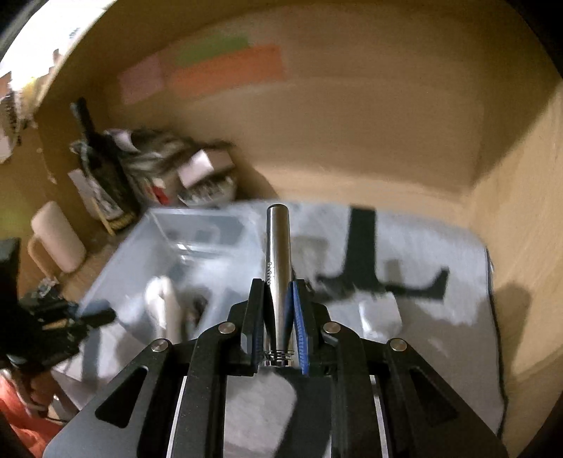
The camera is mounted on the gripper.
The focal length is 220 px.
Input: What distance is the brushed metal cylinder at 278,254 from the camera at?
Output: 4.8 in.
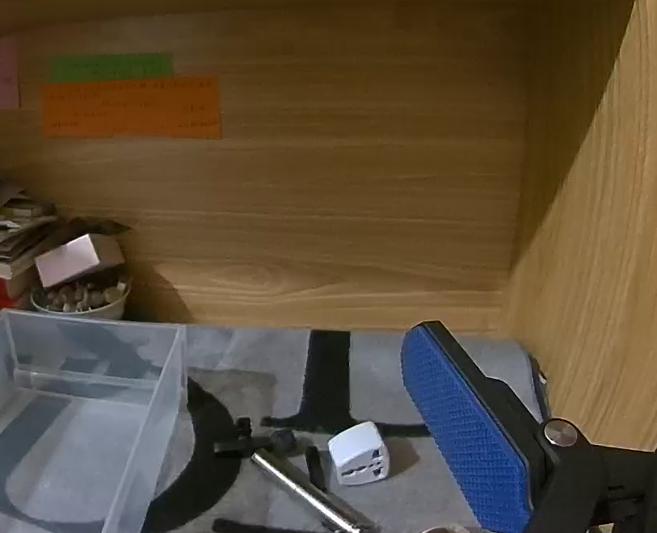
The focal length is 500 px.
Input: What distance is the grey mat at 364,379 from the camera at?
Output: 17.8 in.
